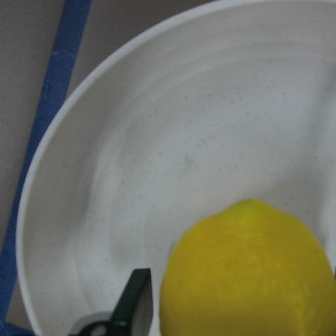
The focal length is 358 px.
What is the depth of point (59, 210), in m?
0.140
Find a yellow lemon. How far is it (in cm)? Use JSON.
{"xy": [252, 274], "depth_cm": 10.8}
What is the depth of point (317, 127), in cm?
14.4
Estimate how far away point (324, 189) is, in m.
0.150
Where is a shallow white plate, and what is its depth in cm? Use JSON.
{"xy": [275, 105], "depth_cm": 14.2}
